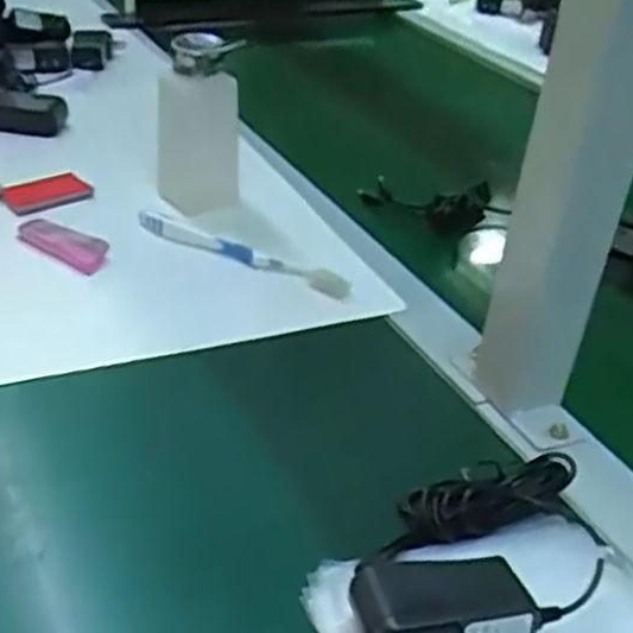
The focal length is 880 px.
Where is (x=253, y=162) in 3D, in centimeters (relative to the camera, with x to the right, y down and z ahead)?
(-5.7, -13.7, 79.8)

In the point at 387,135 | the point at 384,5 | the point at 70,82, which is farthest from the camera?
the point at 387,135

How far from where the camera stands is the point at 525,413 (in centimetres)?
54.6

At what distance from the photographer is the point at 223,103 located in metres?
0.729

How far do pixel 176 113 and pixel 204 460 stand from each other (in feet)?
1.053

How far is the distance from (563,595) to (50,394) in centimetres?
30.8

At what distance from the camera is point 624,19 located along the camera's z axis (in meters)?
0.432

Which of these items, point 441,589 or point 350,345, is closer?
point 441,589

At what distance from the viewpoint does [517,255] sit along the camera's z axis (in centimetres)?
51.3

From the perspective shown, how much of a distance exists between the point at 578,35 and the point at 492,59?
1.087 meters

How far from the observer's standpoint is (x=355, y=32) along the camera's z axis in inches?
56.13

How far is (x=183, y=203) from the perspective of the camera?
812 millimetres

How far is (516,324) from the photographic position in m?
0.535

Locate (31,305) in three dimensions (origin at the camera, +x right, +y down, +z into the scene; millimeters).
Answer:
(-235, -9, 719)

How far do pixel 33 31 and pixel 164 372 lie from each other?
0.609 metres

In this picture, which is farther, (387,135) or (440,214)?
(387,135)

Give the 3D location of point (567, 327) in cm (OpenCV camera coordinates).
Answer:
(14.7, 0.7, 53.2)

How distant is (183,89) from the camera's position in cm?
69.8

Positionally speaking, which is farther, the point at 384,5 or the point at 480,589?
the point at 384,5

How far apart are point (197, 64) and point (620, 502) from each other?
1.414 feet

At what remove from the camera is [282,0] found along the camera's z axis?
4.341ft

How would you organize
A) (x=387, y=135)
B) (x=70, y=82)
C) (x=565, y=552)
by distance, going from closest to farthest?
1. (x=565, y=552)
2. (x=70, y=82)
3. (x=387, y=135)

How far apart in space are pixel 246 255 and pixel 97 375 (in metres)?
0.170
